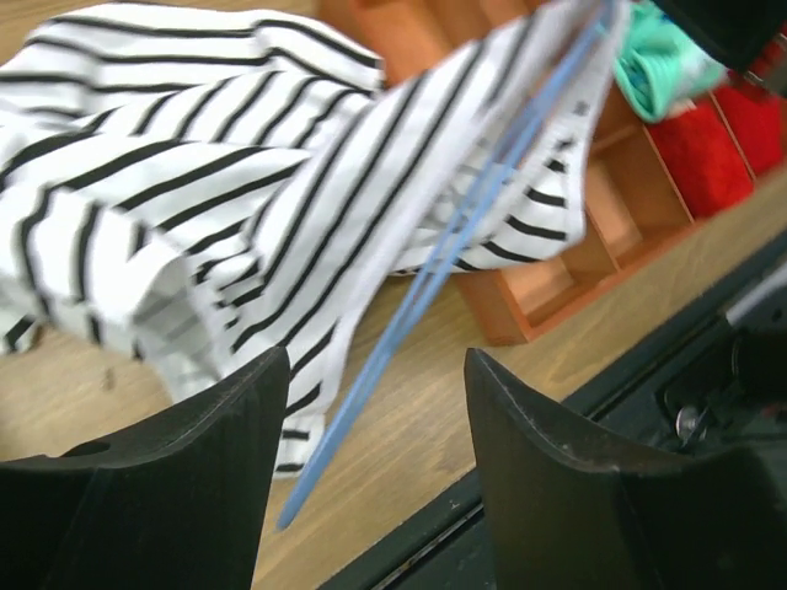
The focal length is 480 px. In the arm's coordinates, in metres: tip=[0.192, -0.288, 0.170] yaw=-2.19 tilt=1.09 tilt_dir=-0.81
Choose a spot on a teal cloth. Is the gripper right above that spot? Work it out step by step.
Teal cloth: at (662, 68)
Where the gripper would land: (306, 375)
Offset right in the picture ~ 0.229 m
Offset up in the picture ~ 0.209 m
Picture right, in the arm's axes = (cos(yaw), sin(yaw)) = (cos(-2.19), sin(-2.19)) = (-0.580, -0.814)
Picture up, in the arm's axes = (-sin(yaw), cos(yaw)) = (0.814, -0.580)
Move = offset right * picture right + offset up * picture up = 0.229 * (-0.580, -0.814) + 0.209 * (0.814, -0.580) = (0.037, -0.308) m
Goal = tip + move = (0.192, -0.288) + (0.037, -0.308) = (0.229, -0.596) m
Length of the move = sqrt(0.037**2 + (-0.308)**2) = 0.310 m
Lined up (within 0.02 m)? 0.310 >= 0.02, so no
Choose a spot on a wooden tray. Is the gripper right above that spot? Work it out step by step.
Wooden tray: at (637, 214)
Where the gripper would land: (306, 375)
Offset right in the picture ~ 0.264 m
Offset up in the picture ~ 0.131 m
Picture right, in the arm's axes = (cos(yaw), sin(yaw)) = (cos(-2.19), sin(-2.19)) = (-0.580, -0.814)
Picture up, in the arm's axes = (-sin(yaw), cos(yaw)) = (0.814, -0.580)
Move = offset right * picture right + offset up * picture up = 0.264 * (-0.580, -0.814) + 0.131 * (0.814, -0.580) = (-0.046, -0.291) m
Goal = tip + move = (0.192, -0.288) + (-0.046, -0.291) = (0.146, -0.579) m
Length of the move = sqrt((-0.046)**2 + (-0.291)**2) = 0.295 m
Lined up (within 0.02 m)? 0.295 >= 0.02, so no
